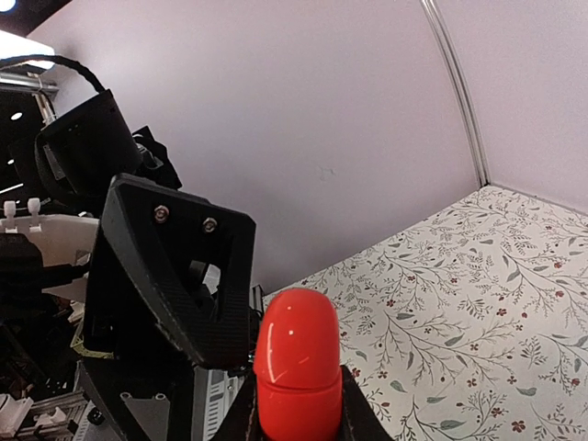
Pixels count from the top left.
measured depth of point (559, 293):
14 in
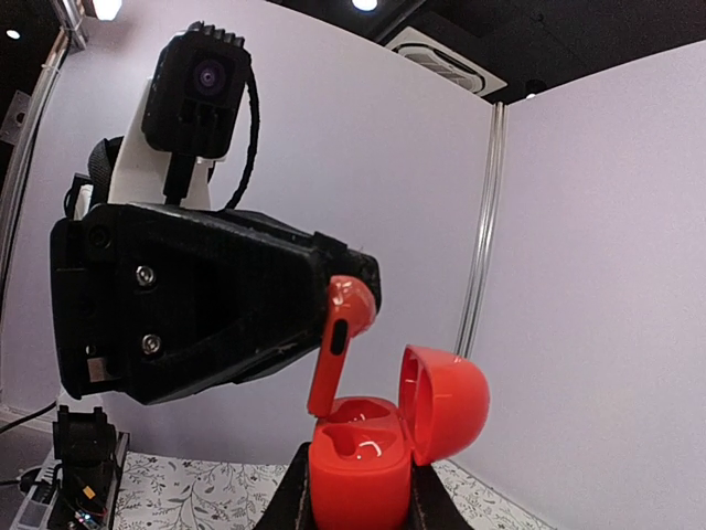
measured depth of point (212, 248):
4 in
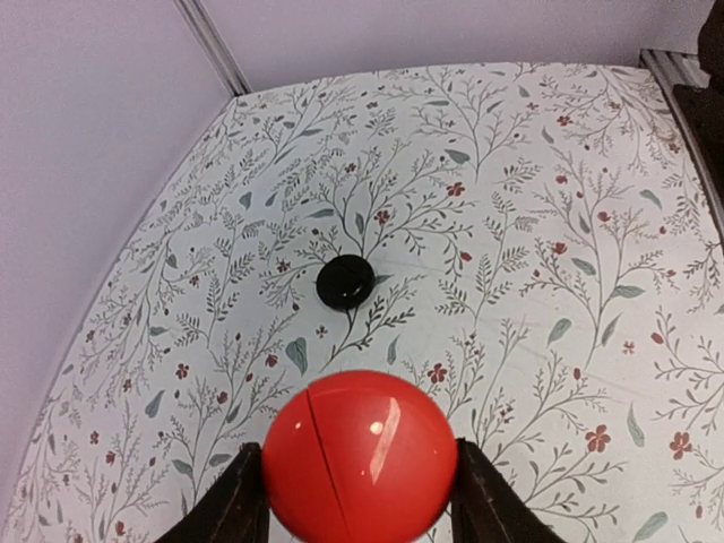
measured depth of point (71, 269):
17 in
